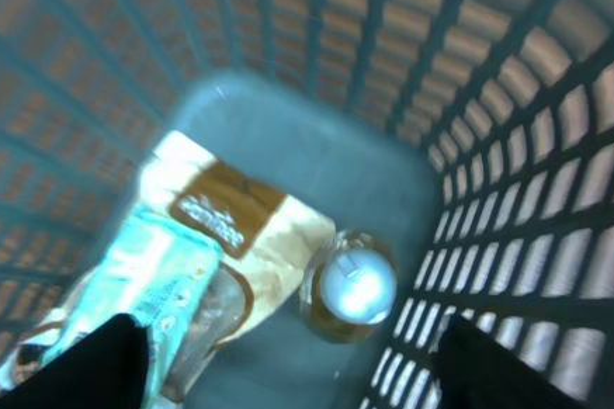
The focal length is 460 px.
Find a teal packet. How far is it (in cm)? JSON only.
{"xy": [152, 277], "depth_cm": 30.6}
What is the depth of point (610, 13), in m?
0.167
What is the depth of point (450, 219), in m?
0.317
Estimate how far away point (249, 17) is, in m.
0.308
